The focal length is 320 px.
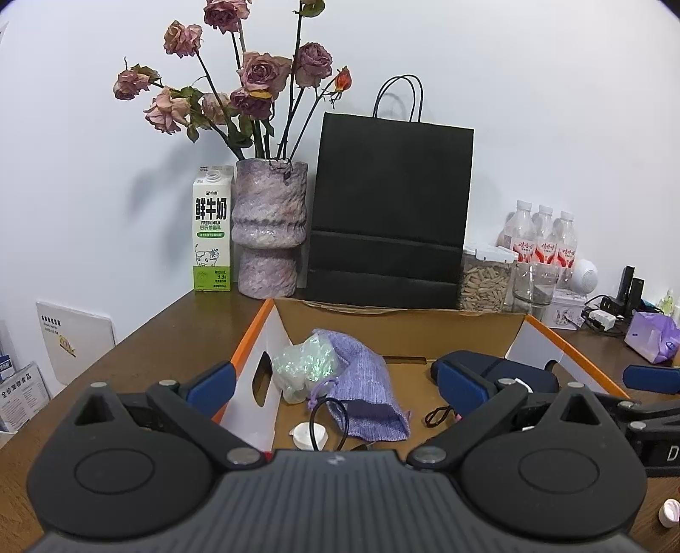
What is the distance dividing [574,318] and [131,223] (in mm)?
1007

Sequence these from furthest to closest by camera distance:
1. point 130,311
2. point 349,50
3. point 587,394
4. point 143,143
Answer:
1. point 130,311
2. point 143,143
3. point 349,50
4. point 587,394

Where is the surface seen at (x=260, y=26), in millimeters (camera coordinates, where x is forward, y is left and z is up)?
(500, 166, 556)

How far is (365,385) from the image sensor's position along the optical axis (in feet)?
0.804

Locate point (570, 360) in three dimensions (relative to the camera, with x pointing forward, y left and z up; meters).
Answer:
(0.266, -0.251, -0.081)

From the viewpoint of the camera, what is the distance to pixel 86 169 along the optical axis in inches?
24.12

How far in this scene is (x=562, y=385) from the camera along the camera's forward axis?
26.7 centimetres

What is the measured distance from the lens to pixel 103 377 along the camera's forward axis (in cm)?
27.6

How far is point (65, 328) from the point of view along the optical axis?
74.7cm

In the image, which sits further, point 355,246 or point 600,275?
point 600,275

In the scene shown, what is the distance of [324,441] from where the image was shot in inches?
9.35

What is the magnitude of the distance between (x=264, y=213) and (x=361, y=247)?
6.58 inches

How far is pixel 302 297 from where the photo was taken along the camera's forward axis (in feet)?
1.877

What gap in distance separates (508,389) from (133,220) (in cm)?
80.7

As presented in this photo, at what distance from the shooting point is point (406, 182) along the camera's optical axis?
1.606ft

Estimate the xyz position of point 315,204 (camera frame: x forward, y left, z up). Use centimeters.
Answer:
(50.7, 3.5, 13.0)

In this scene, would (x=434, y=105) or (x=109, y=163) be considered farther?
(x=109, y=163)

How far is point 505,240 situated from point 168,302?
2.548ft

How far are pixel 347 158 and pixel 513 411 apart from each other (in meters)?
0.478

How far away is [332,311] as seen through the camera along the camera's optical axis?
0.367 metres

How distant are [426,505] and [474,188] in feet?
2.122

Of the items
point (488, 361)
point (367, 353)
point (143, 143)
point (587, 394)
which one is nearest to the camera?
point (587, 394)

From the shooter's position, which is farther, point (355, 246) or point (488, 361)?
point (355, 246)
